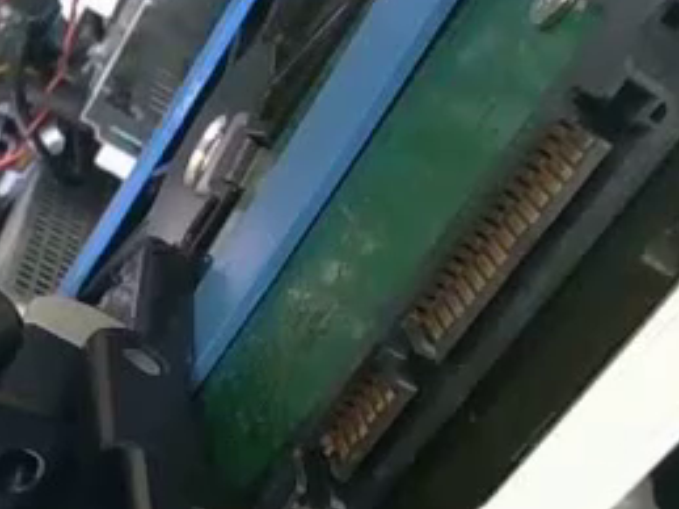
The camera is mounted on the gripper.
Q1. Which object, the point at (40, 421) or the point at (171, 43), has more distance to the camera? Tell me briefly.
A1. The point at (171, 43) is the more distant one.

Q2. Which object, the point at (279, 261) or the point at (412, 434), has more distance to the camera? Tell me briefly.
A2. The point at (279, 261) is the more distant one.

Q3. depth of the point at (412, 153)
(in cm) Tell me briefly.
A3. Somewhere near 11.4 cm.

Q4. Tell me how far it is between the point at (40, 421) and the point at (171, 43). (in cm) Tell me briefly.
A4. My estimate is 21.0 cm.

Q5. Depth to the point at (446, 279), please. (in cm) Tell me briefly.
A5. About 10.4 cm from the camera.

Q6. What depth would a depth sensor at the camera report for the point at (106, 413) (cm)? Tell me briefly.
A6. Roughly 9.8 cm from the viewpoint.

